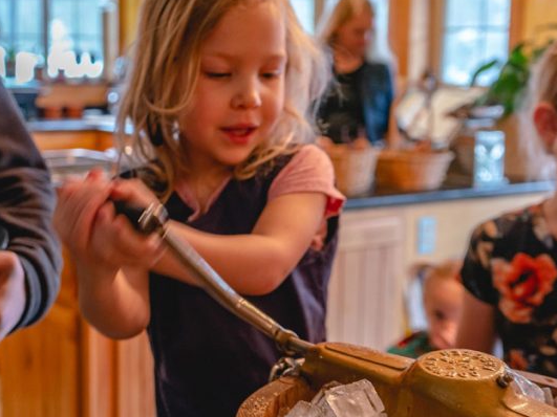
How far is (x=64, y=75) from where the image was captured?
29.3 ft

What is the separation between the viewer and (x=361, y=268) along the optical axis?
3.05m

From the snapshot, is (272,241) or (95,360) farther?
(95,360)

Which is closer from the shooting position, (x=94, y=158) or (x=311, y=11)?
(x=94, y=158)

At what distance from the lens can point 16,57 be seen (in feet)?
28.9

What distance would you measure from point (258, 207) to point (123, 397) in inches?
61.0

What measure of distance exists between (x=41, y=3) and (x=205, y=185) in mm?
8295

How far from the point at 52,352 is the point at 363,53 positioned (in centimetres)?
179

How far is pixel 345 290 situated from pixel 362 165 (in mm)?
418

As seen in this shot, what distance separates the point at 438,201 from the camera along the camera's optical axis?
3212mm

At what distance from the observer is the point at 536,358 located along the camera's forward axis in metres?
1.33

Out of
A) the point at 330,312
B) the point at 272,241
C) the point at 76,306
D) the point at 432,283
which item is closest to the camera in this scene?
the point at 272,241

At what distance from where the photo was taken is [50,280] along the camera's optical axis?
1.20 m

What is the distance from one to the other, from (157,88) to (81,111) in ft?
22.6

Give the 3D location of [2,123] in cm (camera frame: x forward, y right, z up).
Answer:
(123, -38, 12)

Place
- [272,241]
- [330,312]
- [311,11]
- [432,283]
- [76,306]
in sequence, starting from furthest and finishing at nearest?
[311,11], [330,312], [76,306], [432,283], [272,241]

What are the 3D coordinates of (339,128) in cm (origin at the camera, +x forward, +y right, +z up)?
(341, 22, 30)

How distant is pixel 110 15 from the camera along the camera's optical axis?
363 inches

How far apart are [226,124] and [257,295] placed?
0.67 ft

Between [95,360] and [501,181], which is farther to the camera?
[501,181]

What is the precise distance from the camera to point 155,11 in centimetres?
111

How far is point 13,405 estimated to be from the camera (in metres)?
2.87

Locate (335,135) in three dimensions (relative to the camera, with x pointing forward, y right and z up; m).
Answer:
(3.42, 0.21, 0.27)
